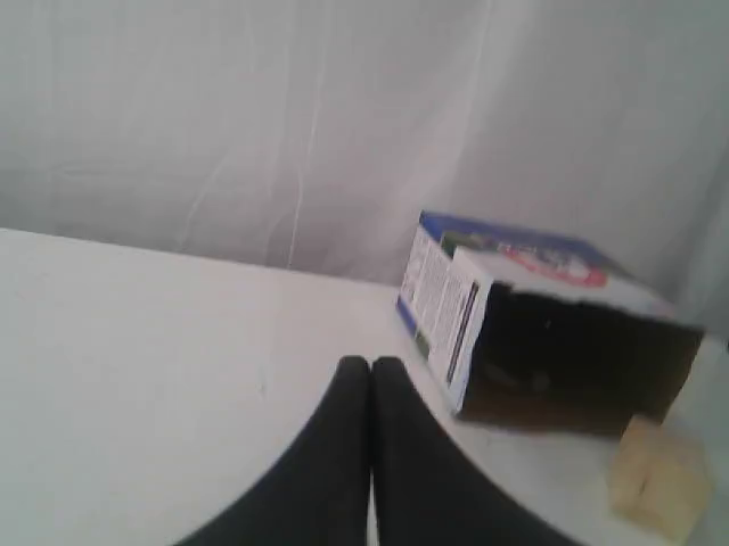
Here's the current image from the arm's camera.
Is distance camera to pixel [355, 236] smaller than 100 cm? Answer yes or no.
yes
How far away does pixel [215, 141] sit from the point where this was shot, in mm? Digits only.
668
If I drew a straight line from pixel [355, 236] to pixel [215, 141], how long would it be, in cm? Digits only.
21.3
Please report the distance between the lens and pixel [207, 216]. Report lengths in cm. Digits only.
70.7
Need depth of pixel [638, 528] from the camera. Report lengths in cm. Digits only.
43.0
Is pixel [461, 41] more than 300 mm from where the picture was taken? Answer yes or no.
yes
